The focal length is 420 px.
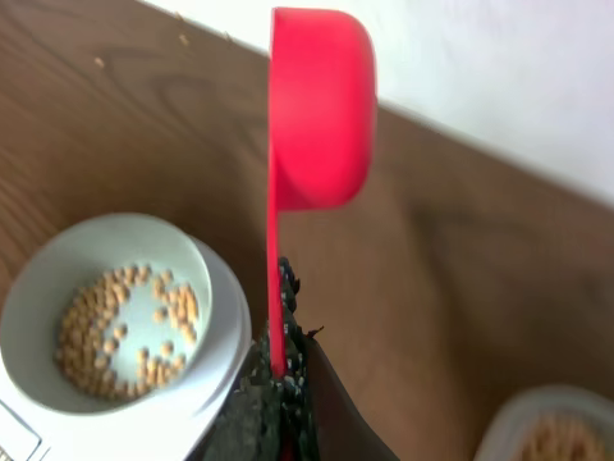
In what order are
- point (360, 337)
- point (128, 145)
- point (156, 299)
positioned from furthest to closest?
point (128, 145) > point (360, 337) > point (156, 299)

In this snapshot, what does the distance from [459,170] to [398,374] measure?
0.659 feet

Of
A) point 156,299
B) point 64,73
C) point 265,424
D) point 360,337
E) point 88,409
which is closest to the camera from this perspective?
point 265,424

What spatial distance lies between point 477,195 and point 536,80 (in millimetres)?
102

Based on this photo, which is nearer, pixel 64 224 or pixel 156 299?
pixel 156 299

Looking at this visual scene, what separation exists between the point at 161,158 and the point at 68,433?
9.55 inches

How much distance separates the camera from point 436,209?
1.230 ft

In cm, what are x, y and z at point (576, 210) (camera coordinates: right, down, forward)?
(23.6, -1.7, 38.2)

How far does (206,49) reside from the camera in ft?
1.55

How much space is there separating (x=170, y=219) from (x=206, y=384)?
0.514 ft

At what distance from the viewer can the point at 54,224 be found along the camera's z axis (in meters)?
0.35

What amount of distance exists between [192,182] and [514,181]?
0.973 feet

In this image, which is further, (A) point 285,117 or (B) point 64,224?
(B) point 64,224

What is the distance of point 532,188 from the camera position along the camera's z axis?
1.287 ft

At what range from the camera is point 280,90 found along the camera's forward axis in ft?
0.35

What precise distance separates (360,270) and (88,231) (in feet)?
0.67

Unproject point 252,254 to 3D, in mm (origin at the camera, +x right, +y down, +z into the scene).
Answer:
(-46, 20, 342)

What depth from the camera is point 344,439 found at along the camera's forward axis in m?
0.06

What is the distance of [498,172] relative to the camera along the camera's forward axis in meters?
0.40

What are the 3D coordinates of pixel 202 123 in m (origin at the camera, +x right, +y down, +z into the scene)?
(-0.106, -0.108, 0.413)

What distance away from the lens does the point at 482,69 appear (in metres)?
0.36

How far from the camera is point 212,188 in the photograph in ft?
1.23

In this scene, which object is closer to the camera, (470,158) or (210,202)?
(210,202)
